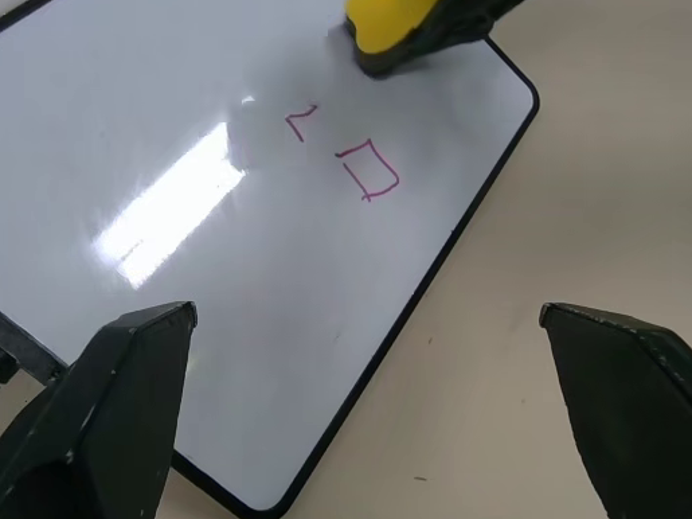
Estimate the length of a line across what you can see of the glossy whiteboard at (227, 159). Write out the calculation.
Real span ≈ 17.9 cm
Edges: (43, 6), (405, 307)
Span in pixels = √((405 − 43)² + (307 − 6)²) = 471 px
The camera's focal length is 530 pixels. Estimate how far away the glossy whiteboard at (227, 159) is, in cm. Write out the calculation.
Depth = focal length × real span / span in pixels = 530 × 17.9 / 471 = 20.1 cm
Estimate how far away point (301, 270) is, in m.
0.214
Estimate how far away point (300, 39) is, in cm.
24.1
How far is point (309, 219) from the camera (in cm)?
22.1
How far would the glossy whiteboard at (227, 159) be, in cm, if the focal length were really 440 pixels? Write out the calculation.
Depth = focal length × real span / span in pixels = 440 × 17.9 / 471 = 16.7 cm
